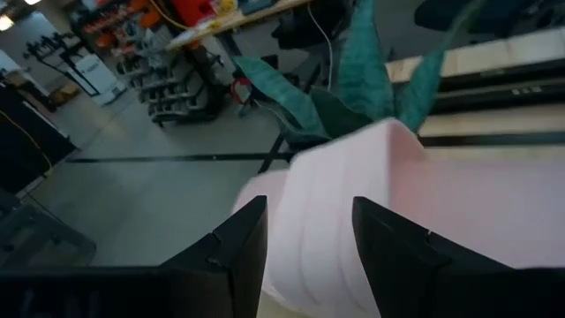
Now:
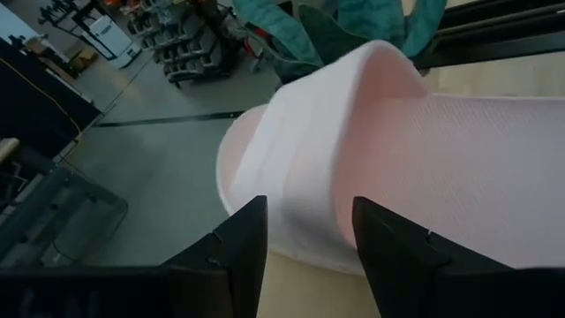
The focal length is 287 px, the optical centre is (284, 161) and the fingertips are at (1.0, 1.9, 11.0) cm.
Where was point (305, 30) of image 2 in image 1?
[314, 104]
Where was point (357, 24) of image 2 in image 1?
[354, 98]
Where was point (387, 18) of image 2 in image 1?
[381, 97]
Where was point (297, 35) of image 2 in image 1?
[301, 105]
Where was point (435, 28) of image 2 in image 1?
[425, 114]
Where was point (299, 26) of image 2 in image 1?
[303, 97]
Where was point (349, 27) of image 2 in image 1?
[346, 100]
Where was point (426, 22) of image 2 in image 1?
[417, 108]
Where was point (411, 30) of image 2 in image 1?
[403, 111]
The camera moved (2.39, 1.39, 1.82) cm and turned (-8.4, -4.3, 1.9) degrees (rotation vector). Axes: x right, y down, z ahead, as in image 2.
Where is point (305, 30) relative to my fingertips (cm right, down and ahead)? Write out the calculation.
In image 1: (314, 104)
Lens distortion: small
Corrected for the turn = (314, 104) rotated by (8.4, 4.3, -1.9) degrees = (335, 56)
Shift in x = 335 - 305 = 30 px
Pixels from centre = 335 - 284 = 51 px
Depth = (focal length * move right - pixels from centre * move ahead) / shift = (287 * 2.39 - 51 * 1.82) / 30 = (685.93 - 92.82) / 30 = 593.11 / 30 = 19.8 cm
Right of the camera = (x - centre x) * depth / focal length = (305 - 284) * 19.8 / 287 = 1.4 cm
Down from the camera = (y - centre y) * depth / focal length = (30 - 161) * 19.8 / 287 = -9.0 cm
From the fingertips = (right, down, depth) - fingertips = (1.4, -9.0, 19.8) - (1.0, 1.9, 11.0) = (0.4, -10.9, 8.8) cm
Between the fingers? no
